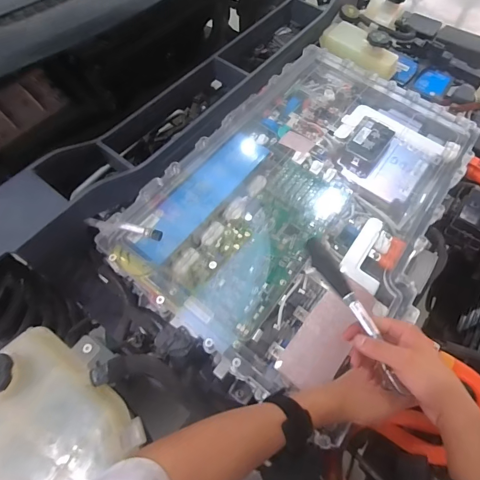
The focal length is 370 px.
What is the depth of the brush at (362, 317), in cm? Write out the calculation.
Edges: (308, 238), (407, 394)
Physical span across the view ≈ 21.3 cm
Span in pixels = √((407 − 308)² + (394 − 238)²) = 185 px
Distance = focal length × physical span ÷ span in pixels = 370 × 21.3 ÷ 185 = 42.6 cm
